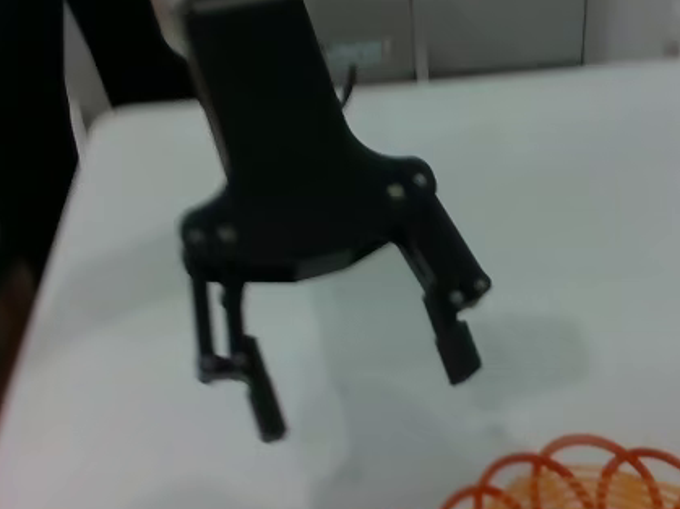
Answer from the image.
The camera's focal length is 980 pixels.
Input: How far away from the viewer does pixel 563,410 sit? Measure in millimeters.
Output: Around 461 mm
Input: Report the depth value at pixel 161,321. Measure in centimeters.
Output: Around 53.4 cm
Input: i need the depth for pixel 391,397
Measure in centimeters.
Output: Around 47.5 cm
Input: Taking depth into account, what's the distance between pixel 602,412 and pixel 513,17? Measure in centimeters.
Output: Around 136.6 cm
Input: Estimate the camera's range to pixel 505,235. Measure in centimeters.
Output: Around 57.7 cm
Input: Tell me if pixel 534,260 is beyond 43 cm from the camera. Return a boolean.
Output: True
